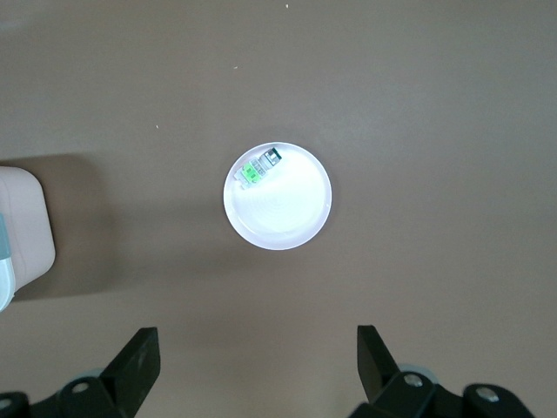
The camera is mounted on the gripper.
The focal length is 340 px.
What's the length of the vector from the pink plate seen at (287, 217) to the surface at (541, 211)? Roughly is fine. ~18 inches
Depth reading at the pink plate seen at (287, 217)? Roughly is fine. ~23 inches
How far does the surface at (366, 201) lie from the point of view of this shot? Roughly is fine. ~23 inches
What is the distance between the camera and the surface at (231, 332)? Roughly is fine. ~25 inches
How far away from the viewer does the surface at (347, 96) sit? Roughly is fine. ~22 inches
Can you tell how far the surface at (541, 211) is from the camera? Roughly is fine. ~23 inches
What's the camera depth reading for the surface at (432, 307)? Roughly is fine. ~24 inches
If I'm looking through this camera, how far away is the surface at (138, 356)? Roughly is fine. ~5 inches
